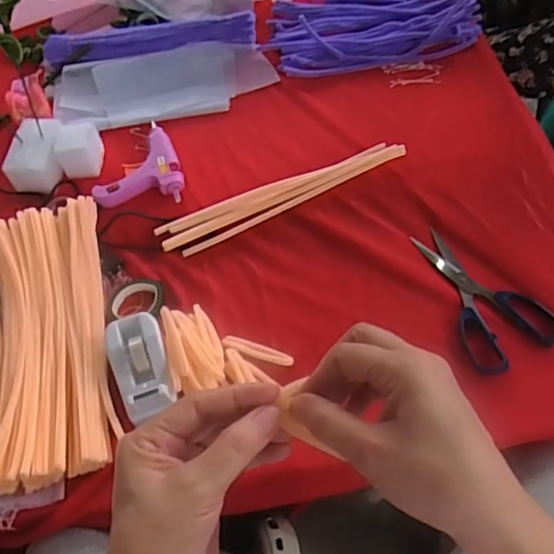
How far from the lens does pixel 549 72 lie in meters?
0.847

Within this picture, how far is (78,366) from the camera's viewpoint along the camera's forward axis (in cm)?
54.9

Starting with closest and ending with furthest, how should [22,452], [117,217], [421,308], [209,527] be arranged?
[209,527] → [22,452] → [421,308] → [117,217]

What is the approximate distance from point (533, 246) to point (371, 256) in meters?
0.175

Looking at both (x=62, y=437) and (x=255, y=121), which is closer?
(x=62, y=437)

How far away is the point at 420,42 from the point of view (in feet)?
2.585

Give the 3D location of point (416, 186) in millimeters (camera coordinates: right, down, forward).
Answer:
(167, -109, 664)

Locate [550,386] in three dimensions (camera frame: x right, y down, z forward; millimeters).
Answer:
(260, 104, 527)

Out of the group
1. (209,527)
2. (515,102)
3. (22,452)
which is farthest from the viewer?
(515,102)

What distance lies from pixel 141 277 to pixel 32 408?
183 millimetres

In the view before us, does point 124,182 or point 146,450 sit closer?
point 146,450

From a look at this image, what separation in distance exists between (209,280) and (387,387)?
0.372 m

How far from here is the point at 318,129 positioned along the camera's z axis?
73.0 centimetres

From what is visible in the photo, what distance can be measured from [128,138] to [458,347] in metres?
0.485

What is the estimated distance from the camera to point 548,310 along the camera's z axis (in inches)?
22.36

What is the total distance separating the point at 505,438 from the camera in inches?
20.41

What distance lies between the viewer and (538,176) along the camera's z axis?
0.659 metres

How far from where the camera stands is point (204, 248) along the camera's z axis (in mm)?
647

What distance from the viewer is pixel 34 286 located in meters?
0.584

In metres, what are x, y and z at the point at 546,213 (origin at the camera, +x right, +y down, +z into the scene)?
(0.305, -0.072, 0.626)

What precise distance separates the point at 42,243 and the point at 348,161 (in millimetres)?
366

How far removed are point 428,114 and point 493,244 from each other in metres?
0.210

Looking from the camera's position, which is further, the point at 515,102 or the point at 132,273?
the point at 515,102
